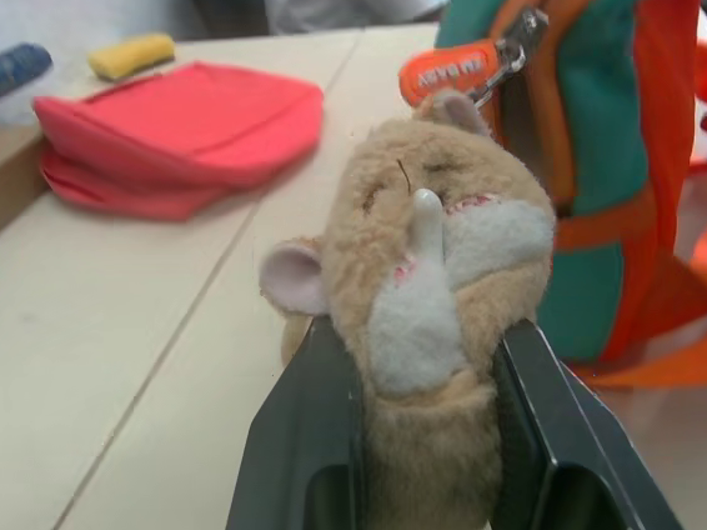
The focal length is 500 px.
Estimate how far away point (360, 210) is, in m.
0.08
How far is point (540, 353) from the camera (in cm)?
6.8
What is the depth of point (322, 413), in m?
0.06
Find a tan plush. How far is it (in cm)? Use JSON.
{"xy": [430, 260], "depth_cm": 7.9}
